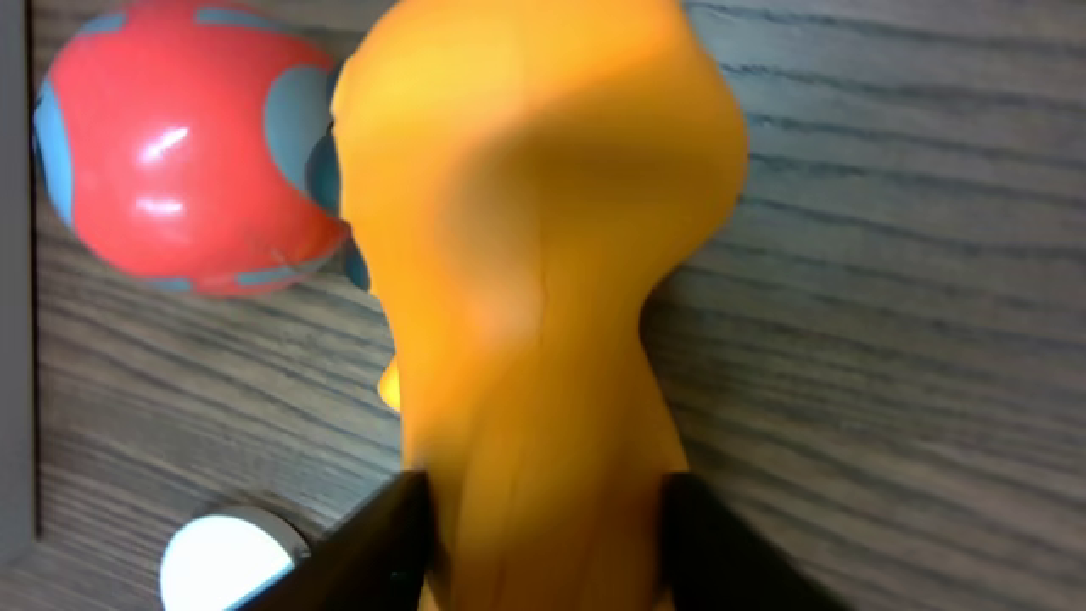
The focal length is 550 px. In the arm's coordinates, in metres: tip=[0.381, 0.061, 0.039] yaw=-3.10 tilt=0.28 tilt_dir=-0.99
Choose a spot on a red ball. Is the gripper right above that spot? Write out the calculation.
Red ball: pixel (182, 119)
Going straight down, the gripper lands at: (536, 505)
Gap right in the image ≈ -0.058 m
Gap up in the image ≈ 0.064 m
Image right, in the arm's axes = (cos(yaw), sin(yaw)) = (cos(-3.10), sin(-3.10)) = (-0.999, -0.042)
Image up, in the arm's axes = (-sin(yaw), cos(yaw)) = (0.042, -0.999)
Move = gap right * image right + gap up * image up = -0.058 * (-0.999, -0.042) + 0.064 * (0.042, -0.999) = (0.061, -0.062) m
New position = tip + move = (0.381, 0.061) + (0.061, -0.062) = (0.442, -0.001) m
Length of the move = sqrt(0.061^2 + (-0.062)^2) = 0.087 m
Lined up (within 0.02 m)? 0.087 >= 0.02, so no
